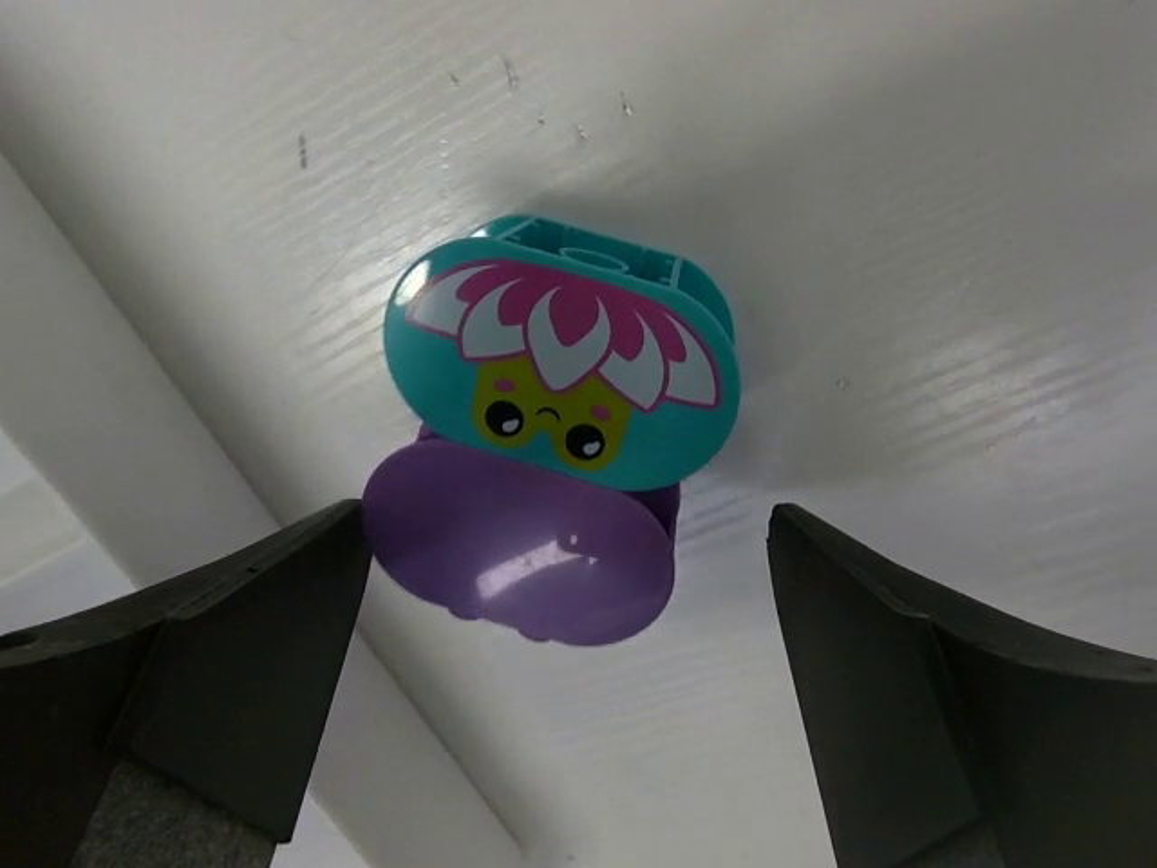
If you measured the purple cup with a tape, what would you get along its longest side?
Options: 128 mm | 268 mm | 61 mm | 29 mm
-> 61 mm
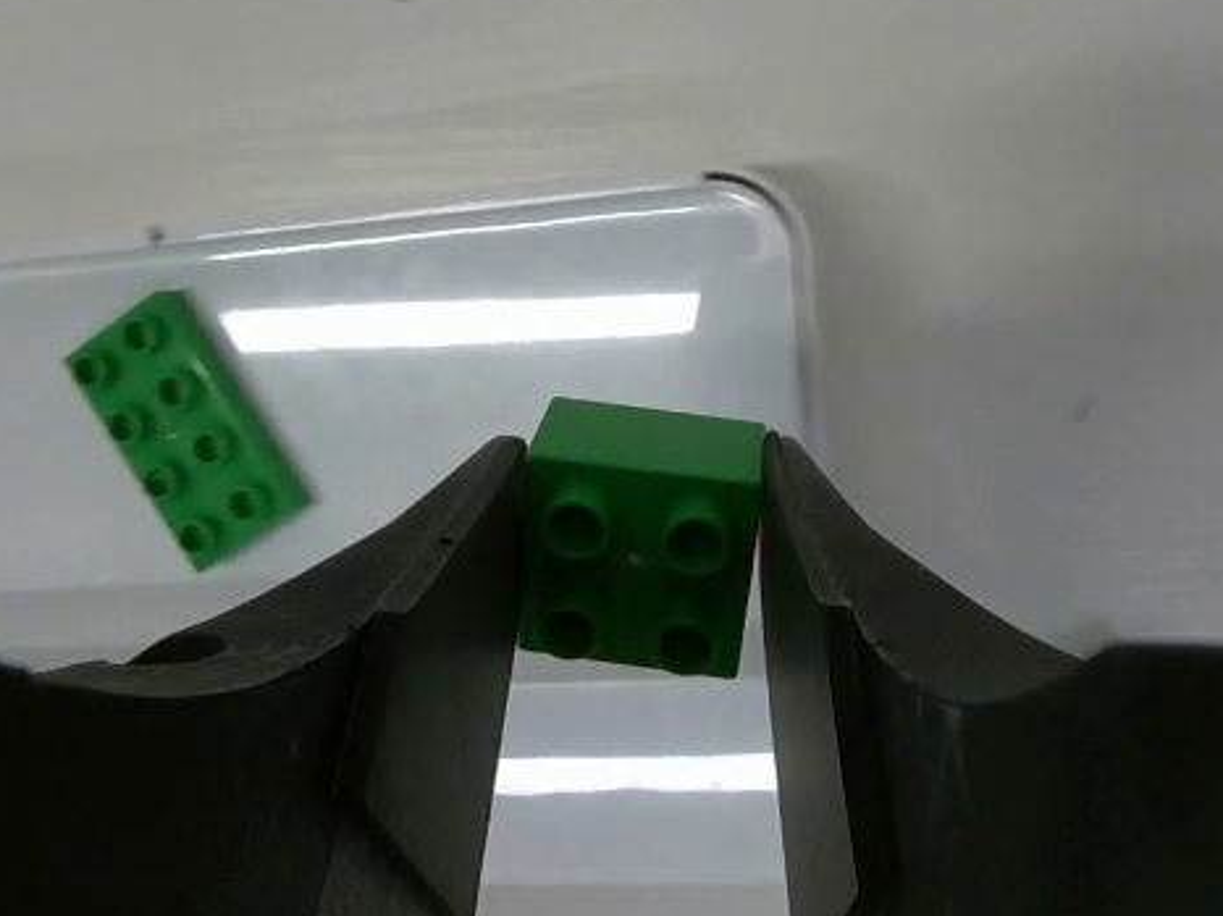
If you measured the longer green lego seen at (187, 431) with a tape, what would you get along its longest side?
Options: 63 mm | 29 mm | 14 mm | 6 mm
-> 63 mm
